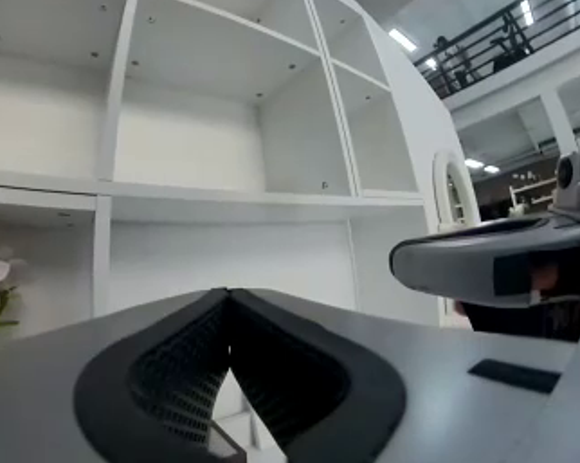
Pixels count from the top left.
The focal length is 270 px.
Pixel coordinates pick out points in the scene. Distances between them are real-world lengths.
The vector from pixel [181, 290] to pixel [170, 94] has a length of 42.3 cm.
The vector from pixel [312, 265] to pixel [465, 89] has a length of 398.1 cm.
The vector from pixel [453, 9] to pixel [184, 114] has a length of 598.1 cm.
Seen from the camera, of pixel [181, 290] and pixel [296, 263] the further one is pixel [296, 263].
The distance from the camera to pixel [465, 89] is 324.4 cm.
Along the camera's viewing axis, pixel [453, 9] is 381.3 cm out.
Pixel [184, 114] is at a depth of 53.1 cm.
